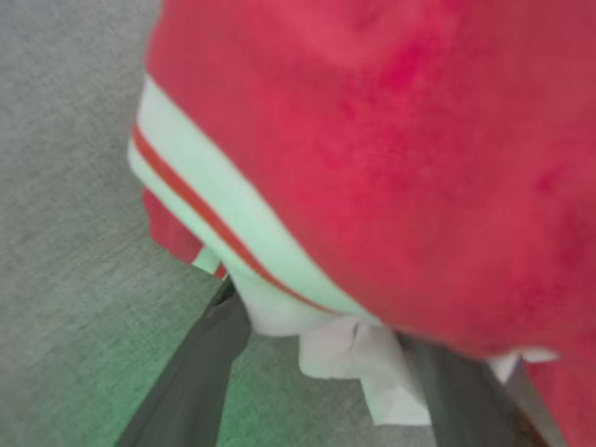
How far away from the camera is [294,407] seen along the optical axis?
102mm

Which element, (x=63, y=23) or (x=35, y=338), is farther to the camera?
(x=63, y=23)

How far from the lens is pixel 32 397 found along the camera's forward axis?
0.344ft

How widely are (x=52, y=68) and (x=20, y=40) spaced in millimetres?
25

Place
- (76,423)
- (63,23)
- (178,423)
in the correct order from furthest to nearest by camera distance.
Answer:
1. (63,23)
2. (76,423)
3. (178,423)

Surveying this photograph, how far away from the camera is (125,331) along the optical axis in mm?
107

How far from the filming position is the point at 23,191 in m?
0.117

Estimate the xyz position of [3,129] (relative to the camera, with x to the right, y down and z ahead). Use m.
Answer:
(-0.115, -0.037, 0.122)

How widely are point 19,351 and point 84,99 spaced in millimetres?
94

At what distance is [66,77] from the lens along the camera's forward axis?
0.126 metres

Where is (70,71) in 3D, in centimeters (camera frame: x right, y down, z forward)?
(-9.2, -6.2, 12.6)

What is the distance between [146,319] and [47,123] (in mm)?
86

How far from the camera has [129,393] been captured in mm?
104

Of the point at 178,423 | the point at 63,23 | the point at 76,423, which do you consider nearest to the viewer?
the point at 178,423

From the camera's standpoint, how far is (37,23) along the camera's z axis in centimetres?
13.3

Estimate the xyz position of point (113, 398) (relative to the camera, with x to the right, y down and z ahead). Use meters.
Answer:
(-0.060, 0.057, 0.104)

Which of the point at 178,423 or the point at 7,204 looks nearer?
the point at 178,423

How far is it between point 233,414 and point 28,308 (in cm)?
7.9

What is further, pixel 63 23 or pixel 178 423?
pixel 63 23

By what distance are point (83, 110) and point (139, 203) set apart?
0.151ft

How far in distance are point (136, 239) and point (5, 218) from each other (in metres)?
0.051

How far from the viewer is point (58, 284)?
11.0cm

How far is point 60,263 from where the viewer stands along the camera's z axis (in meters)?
0.111
